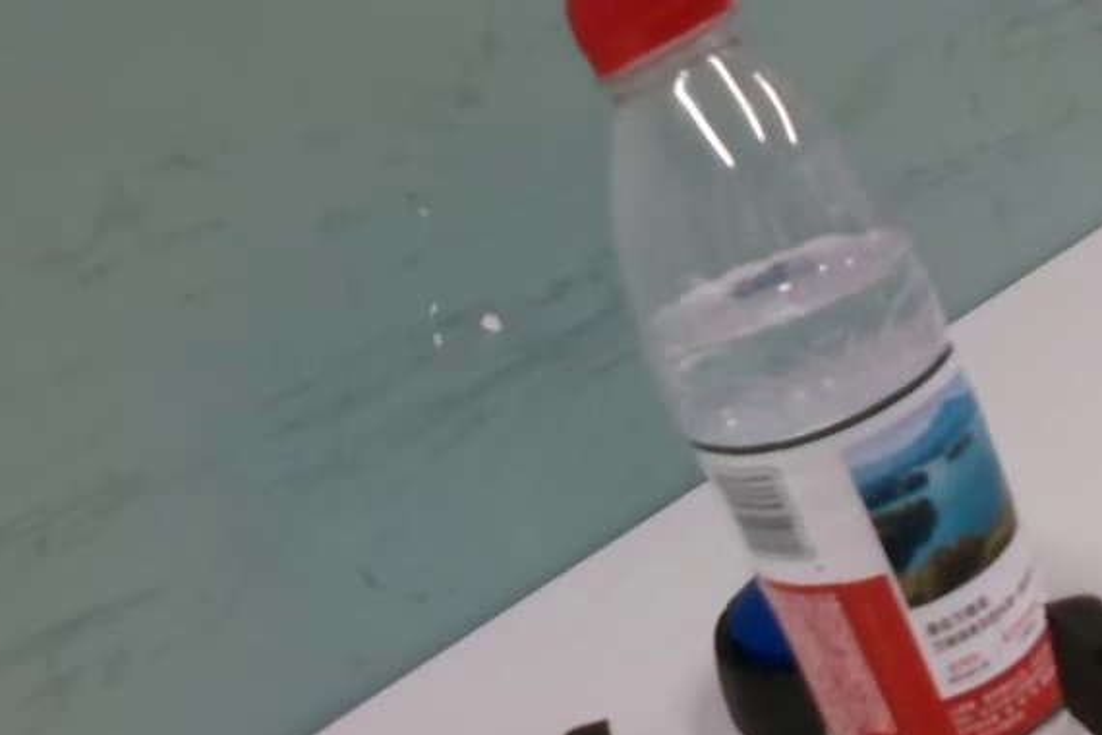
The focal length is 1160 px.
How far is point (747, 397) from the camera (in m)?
0.249
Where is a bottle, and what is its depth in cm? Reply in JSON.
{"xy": [816, 387], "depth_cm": 24.3}
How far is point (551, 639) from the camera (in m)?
0.508
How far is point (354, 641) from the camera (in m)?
0.528
